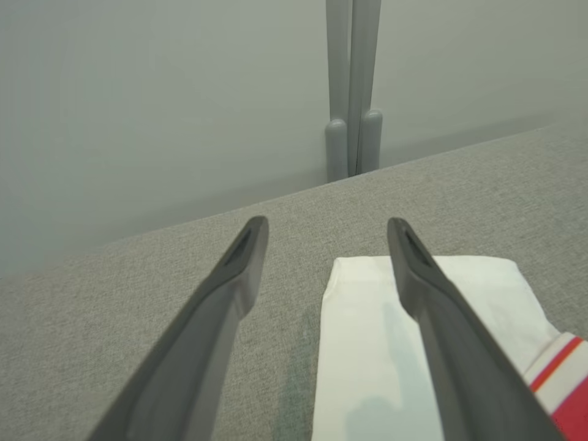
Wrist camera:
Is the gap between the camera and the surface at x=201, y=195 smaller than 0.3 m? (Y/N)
N
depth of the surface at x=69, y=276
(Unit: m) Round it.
0.23 m
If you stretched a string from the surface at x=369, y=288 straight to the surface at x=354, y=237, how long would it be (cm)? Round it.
4 cm
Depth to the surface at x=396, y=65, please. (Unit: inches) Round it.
18 in
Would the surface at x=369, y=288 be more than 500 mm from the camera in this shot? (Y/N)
N
